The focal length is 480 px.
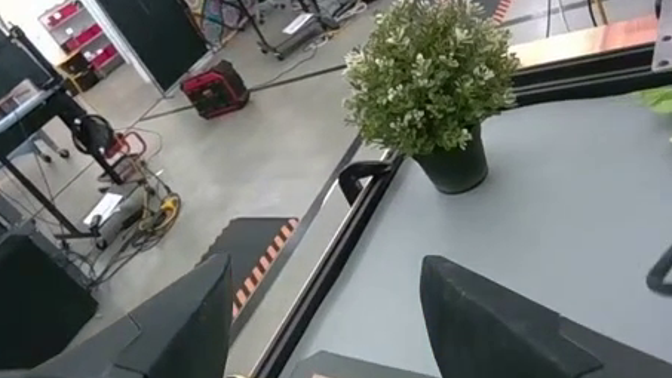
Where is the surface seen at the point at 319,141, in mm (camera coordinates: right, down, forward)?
(-100, -270, 2751)

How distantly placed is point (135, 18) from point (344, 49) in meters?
2.416

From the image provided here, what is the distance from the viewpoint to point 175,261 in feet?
8.063

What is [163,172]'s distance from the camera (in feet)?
11.499

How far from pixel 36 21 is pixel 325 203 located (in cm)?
439.5

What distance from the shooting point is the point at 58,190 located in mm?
3922

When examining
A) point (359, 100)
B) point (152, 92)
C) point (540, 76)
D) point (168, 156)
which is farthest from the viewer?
point (152, 92)

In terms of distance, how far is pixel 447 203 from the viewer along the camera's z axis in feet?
1.895

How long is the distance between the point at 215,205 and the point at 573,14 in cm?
207.1

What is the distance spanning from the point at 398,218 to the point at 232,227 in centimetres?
195.3

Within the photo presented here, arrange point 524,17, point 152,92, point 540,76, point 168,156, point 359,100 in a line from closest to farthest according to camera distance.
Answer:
point 359,100, point 540,76, point 524,17, point 168,156, point 152,92

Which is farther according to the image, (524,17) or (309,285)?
(524,17)

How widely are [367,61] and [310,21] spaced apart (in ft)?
13.350

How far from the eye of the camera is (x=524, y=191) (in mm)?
538

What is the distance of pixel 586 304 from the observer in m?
0.408

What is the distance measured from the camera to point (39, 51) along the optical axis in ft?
9.208

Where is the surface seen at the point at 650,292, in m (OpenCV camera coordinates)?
(0.240, 0.080, 0.393)

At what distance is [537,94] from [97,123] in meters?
3.162

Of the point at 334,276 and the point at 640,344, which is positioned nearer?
the point at 640,344

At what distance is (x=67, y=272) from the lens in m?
2.282

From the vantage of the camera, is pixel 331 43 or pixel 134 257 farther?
pixel 331 43

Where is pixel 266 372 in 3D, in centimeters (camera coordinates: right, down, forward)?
(-7.1, 18.7, 48.1)

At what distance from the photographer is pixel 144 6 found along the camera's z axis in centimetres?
476.4
